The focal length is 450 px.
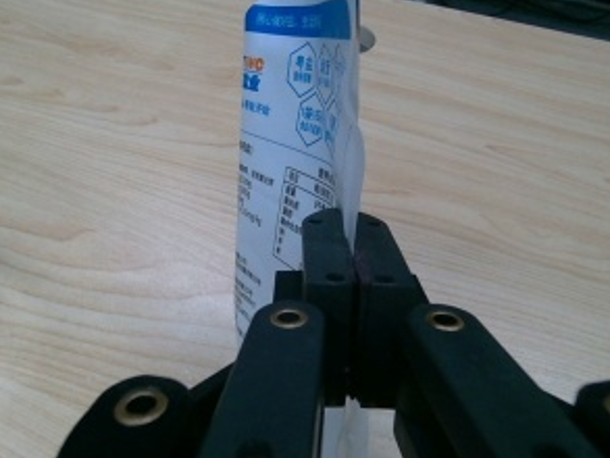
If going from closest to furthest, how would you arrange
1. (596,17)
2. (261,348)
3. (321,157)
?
1. (261,348)
2. (321,157)
3. (596,17)

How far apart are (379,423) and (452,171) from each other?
16.4 centimetres

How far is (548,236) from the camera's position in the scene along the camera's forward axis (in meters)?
0.260

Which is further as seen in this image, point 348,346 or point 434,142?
point 434,142

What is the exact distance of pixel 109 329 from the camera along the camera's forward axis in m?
0.221

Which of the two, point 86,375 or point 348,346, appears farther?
point 86,375

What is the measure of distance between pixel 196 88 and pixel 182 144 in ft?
0.197

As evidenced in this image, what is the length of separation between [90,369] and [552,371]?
21.7cm

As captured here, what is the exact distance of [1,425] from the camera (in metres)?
0.193

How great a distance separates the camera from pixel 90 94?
32.7 centimetres

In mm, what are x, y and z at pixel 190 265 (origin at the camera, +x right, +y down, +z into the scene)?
(-62, 20, 244)

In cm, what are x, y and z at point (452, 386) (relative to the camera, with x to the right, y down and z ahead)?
(1.9, 2.0, 5.9)

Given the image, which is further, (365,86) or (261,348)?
(365,86)

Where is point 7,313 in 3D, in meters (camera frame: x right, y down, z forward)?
(-0.149, 0.042, 0.224)

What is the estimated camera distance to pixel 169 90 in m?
0.333

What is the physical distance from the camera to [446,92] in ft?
1.105

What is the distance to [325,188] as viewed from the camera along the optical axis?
127 mm

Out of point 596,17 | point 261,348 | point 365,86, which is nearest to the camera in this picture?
point 261,348

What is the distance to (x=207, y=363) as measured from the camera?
21.2 centimetres

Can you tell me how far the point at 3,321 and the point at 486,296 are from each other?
9.64 inches

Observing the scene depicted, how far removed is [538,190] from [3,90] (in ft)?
1.237

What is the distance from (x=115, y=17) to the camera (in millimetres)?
390

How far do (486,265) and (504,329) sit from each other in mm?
38
